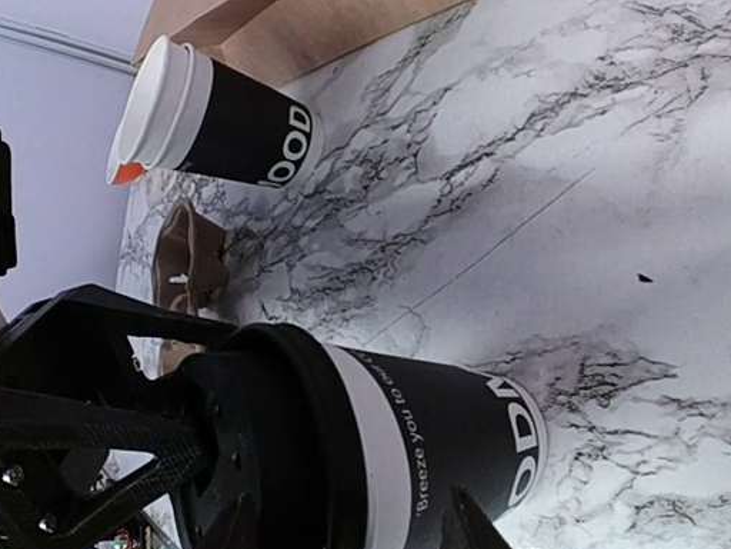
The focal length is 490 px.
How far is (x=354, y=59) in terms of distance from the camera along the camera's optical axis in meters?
0.327

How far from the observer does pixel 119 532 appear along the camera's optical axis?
0.551 meters

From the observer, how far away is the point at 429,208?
0.252m

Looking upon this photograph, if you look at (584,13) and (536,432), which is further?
(584,13)

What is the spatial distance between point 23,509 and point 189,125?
220 mm

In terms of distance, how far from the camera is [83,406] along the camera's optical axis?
0.122 m

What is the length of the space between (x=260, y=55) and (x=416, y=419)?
348mm

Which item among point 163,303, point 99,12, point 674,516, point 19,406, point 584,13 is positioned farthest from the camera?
point 99,12

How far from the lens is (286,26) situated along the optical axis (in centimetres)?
33.6

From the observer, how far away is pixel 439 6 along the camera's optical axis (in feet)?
0.855

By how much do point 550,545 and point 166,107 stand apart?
0.287 metres

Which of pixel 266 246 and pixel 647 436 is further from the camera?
pixel 266 246

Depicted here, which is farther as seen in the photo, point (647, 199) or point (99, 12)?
point (99, 12)

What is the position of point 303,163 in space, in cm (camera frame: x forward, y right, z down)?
(33.1, -4.2, -7.6)

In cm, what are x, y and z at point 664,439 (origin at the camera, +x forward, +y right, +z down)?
(14.5, 10.6, 5.8)

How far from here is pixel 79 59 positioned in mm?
777

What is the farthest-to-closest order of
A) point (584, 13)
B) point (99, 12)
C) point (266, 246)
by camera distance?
point (99, 12)
point (266, 246)
point (584, 13)

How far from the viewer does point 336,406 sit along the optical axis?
10.6cm

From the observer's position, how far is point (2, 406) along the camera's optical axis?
0.367 feet

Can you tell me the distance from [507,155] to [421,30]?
115 mm

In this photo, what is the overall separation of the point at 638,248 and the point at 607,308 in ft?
0.084

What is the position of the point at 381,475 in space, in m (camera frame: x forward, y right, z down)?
(0.105, 0.004, 0.045)

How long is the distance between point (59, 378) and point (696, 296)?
242 millimetres
